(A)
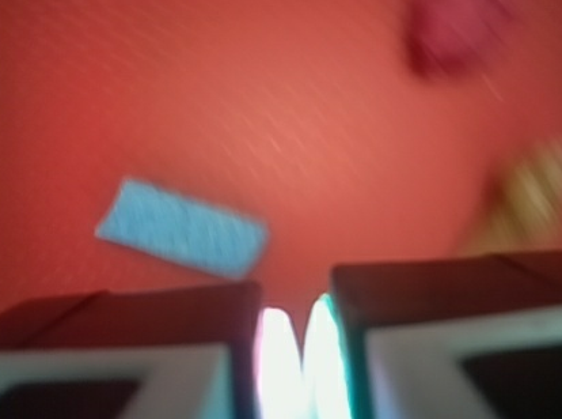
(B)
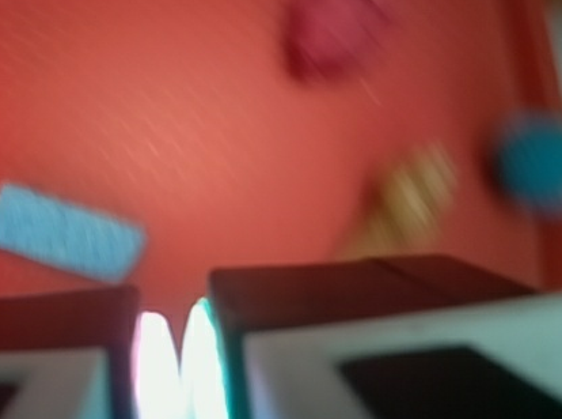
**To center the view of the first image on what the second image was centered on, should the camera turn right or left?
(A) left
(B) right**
B

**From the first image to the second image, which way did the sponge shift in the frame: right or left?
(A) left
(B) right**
A

